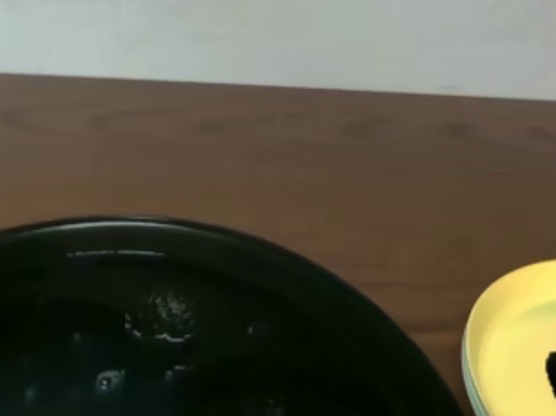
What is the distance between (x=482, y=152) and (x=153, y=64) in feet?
1.109

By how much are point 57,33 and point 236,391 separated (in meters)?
0.460

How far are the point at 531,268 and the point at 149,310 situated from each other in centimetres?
21.1

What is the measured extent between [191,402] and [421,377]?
109mm

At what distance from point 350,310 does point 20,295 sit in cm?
18.8

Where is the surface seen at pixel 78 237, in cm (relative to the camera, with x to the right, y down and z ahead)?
(-12.6, 1.9, 36.6)

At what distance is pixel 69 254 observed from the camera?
1.192ft

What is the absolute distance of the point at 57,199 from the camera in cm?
42.9

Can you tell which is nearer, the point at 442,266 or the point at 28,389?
the point at 28,389

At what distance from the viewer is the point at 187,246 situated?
0.366 m

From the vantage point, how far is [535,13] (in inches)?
22.04

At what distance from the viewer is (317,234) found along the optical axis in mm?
405

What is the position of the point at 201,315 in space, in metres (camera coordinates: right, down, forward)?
(-0.043, 0.059, 0.329)

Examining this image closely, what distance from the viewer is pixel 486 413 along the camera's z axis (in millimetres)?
252

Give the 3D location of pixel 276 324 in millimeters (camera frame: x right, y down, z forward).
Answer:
(-1, 63, 324)

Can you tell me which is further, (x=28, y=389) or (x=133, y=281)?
(x=133, y=281)

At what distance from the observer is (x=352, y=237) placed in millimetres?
403

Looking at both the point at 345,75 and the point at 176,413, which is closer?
the point at 176,413

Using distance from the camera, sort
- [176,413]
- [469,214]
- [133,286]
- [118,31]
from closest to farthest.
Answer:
[176,413], [133,286], [469,214], [118,31]

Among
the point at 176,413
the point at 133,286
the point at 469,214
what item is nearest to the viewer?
the point at 176,413

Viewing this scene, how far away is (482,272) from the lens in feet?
1.242

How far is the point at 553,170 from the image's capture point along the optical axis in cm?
48.4

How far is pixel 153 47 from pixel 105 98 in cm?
7.4
